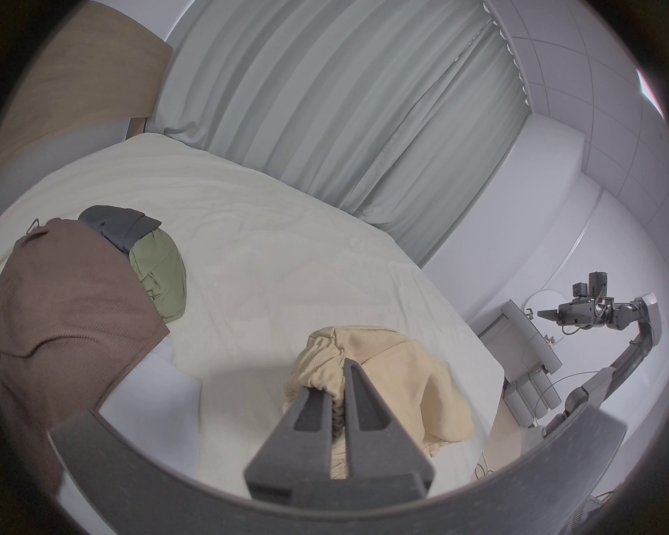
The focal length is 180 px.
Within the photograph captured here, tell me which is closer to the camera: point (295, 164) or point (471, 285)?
point (295, 164)

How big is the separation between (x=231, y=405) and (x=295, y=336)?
144 mm

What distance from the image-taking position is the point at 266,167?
3.248 feet

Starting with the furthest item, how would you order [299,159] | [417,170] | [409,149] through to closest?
[417,170], [409,149], [299,159]

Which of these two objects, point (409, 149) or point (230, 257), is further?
point (409, 149)

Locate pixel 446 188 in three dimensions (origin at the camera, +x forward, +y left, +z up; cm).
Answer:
(147.8, -107.6, 76.7)

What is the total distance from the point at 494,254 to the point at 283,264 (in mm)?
2206

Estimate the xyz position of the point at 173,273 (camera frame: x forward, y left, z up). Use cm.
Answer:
(20.2, 22.6, -0.7)

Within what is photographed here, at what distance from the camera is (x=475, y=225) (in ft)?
5.588

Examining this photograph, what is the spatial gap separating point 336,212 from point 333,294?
860 millimetres

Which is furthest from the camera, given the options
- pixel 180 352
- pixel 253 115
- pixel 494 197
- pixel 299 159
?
pixel 494 197

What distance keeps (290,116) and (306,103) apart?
11.8 cm

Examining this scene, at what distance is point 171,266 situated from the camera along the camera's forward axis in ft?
0.666

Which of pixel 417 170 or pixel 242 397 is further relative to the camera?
pixel 417 170

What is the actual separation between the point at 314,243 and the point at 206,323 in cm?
42.1

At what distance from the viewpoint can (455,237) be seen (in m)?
1.867

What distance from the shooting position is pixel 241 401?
0.168 metres

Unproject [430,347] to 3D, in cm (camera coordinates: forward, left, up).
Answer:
(47.8, -29.0, -23.9)

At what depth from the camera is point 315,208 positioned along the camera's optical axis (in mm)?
962

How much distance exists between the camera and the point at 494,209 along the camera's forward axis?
5.094 ft

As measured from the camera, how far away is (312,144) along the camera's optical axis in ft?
3.196

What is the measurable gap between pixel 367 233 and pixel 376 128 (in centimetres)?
73.0

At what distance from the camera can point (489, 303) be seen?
190.4 centimetres
